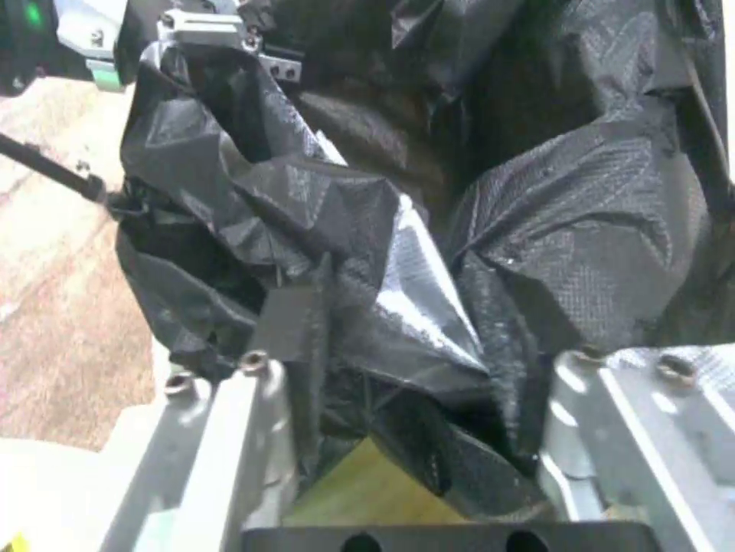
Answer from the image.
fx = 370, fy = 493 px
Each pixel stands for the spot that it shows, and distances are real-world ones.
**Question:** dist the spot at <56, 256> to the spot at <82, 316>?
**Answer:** Approx. 14.5 cm.

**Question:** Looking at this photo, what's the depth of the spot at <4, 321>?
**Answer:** Approx. 65.5 cm.

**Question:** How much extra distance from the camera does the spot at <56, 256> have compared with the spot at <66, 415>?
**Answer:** Approx. 14.2 cm.

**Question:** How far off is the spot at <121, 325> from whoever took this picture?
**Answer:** Approx. 62.5 cm.

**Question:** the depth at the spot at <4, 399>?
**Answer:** Approx. 59.0 cm.

